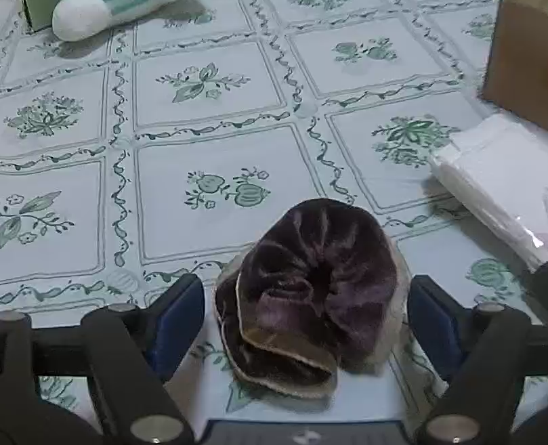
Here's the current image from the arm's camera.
**Estimate the distance between the camera and the point at [45, 112]. Measure in mm.**
271 millimetres

**What's the depth to the point at [189, 408]? Measure in mm.**
161 millimetres

**In three-dimensional space, how far apart are the point at [129, 131] and the point at [520, 162]? Measure in mm.**
190 millimetres

**Depth of the point at [342, 292] from the viewer? Measure in mm.**
154 millimetres

**Report the point-to-point distance between the point at [342, 292] and the point at [63, 285]. Measure in mm.**
114 millimetres

